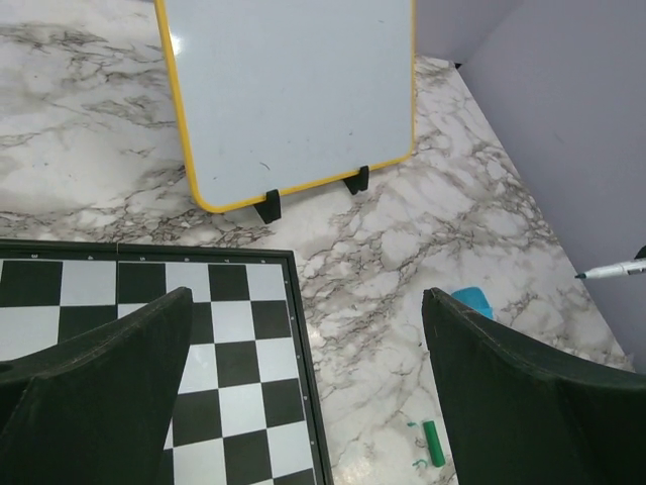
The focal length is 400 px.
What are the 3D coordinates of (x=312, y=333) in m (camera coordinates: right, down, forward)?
(-0.013, 0.086, 0.394)

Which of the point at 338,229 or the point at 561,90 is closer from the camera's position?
the point at 338,229

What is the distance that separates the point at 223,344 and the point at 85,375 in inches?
9.97

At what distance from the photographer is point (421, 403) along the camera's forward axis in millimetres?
420

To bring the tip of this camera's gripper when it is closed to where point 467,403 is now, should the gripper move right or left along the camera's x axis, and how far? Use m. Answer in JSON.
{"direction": "right", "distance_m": 0.044}

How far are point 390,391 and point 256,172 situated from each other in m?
0.260

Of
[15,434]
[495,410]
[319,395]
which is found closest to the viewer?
[15,434]

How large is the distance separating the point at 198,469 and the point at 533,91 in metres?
0.831

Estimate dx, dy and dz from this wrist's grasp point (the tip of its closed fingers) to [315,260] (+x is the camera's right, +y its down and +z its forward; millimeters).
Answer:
(-5, -5, 286)

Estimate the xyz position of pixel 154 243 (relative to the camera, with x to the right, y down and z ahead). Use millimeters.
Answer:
(-155, -4, 357)

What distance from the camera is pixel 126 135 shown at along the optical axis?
38.9 centimetres

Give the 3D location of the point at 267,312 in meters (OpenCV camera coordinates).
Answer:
(-0.052, 0.059, 0.358)

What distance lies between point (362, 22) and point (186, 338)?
42.9 cm

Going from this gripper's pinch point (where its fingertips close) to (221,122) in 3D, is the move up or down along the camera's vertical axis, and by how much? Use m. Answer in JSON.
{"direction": "up", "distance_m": 0.127}

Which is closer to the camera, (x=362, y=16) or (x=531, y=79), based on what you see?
(x=362, y=16)

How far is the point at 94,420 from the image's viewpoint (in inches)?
3.29

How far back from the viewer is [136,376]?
10.1 cm

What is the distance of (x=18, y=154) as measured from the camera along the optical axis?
0.333m

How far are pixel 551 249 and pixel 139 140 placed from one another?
0.667 m

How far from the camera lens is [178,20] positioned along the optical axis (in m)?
0.301

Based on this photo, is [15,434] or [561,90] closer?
[15,434]

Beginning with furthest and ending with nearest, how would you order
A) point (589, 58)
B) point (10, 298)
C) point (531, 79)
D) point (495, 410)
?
point (531, 79), point (589, 58), point (10, 298), point (495, 410)

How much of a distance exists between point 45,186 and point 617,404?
0.401 meters

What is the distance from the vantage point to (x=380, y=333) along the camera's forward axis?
43.4 centimetres

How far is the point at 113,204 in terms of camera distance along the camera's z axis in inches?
13.92

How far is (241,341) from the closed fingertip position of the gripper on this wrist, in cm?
20.6

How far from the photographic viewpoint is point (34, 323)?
26.9 centimetres
